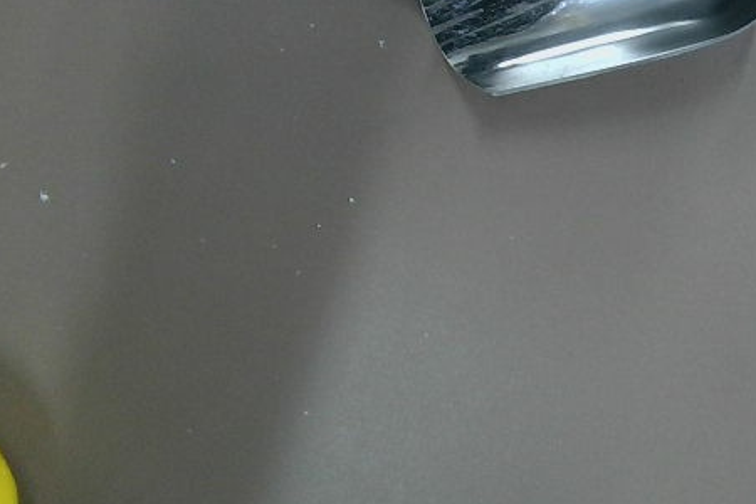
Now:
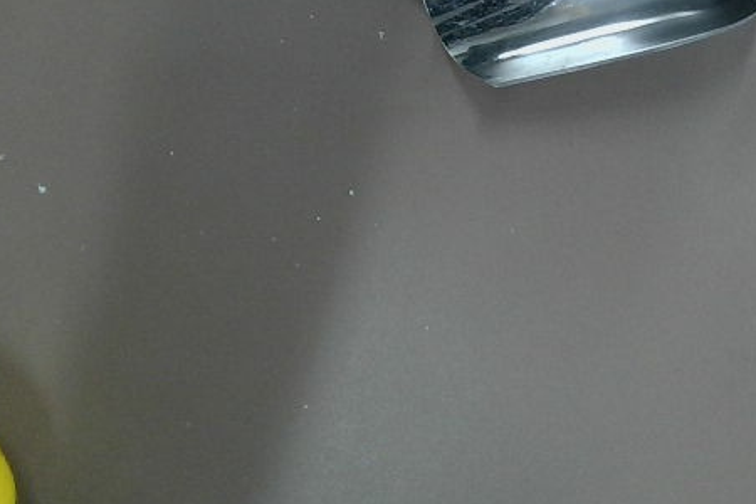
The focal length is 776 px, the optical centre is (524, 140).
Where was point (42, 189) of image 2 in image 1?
[45, 197]
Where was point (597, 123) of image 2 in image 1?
[595, 131]
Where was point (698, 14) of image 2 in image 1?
[695, 23]
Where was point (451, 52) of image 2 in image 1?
[450, 61]
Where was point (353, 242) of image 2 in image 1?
[353, 249]
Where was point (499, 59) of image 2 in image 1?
[499, 68]
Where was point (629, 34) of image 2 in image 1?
[626, 43]
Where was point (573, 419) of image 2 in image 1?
[572, 425]
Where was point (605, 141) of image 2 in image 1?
[603, 149]
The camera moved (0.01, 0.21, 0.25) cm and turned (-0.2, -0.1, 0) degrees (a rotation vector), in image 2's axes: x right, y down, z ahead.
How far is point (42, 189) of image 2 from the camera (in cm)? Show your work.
Match in image 1: (45, 197)
Lens distortion: small
Corrected for the turn = (45, 197) rotated by (0.2, 0.1, 0) degrees = (47, 194)
Disparity in x = 47 - 42 = 5 px, too small to triangulate
Depth ~ 30.0 cm
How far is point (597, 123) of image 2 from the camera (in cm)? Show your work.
Match in image 1: (595, 131)
Lens distortion: small
Corrected for the turn = (595, 131) rotated by (0.2, 0.1, 0) degrees = (596, 128)
Disparity in y = 128 - 123 = 5 px, too small to triangulate
Depth ~ 30.9 cm
